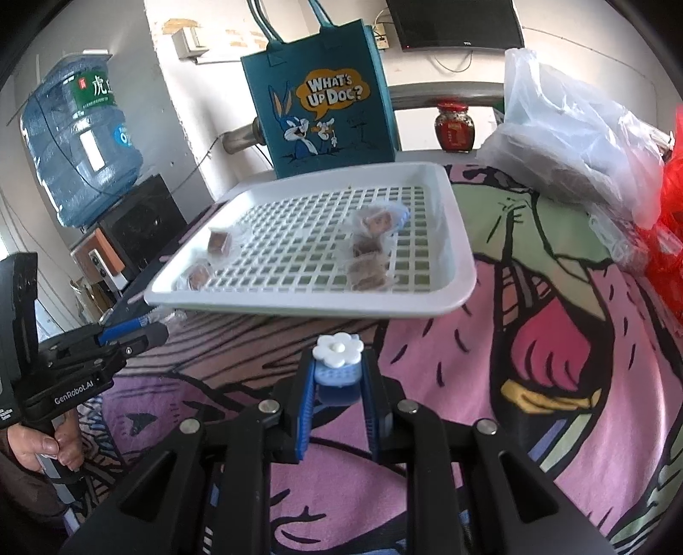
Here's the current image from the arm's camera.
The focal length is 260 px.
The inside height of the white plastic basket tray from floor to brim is 2.8cm.
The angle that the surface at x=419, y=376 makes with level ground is 0°.
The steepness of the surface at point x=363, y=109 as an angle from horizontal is 85°.
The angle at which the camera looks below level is 39°.
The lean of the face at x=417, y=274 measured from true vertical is 87°.
